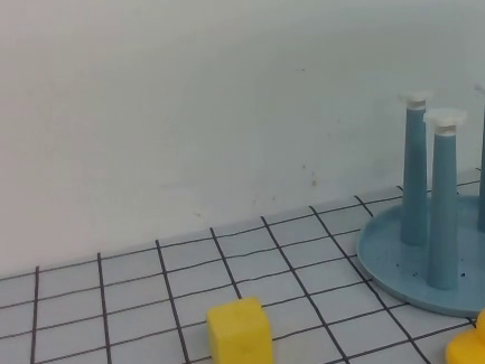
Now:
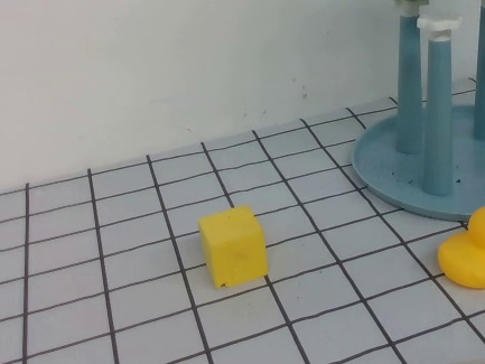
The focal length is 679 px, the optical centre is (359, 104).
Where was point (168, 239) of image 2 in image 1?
[174, 329]
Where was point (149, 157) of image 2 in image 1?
[158, 242]
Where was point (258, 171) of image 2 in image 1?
[266, 260]
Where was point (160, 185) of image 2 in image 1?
[168, 272]
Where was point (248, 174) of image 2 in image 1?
[256, 262]
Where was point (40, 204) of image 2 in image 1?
[49, 288]
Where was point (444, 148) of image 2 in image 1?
[451, 241]
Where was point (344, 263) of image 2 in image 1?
[350, 360]
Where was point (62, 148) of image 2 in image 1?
[73, 232]
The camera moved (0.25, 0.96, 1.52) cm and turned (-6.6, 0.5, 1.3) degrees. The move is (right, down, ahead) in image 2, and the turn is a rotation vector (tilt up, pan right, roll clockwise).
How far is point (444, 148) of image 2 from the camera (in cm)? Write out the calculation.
Same point in image 1: (451, 241)
Lens distortion: small
With the camera's turn undone = (451, 241) rotated by (6.6, -0.5, -1.3) degrees = (446, 159)
Disparity in y = 159 − 148 = 11 px
Pixels from centre = 159 − 104 = 55 px
Depth = (focal length × move down − pixels from centre × move ahead) / disparity = (679 × 0.96 − 55 × 1.52) / 11 = (651.84 − 83.6) / 11 = 568.24 / 11 = 51.7 cm
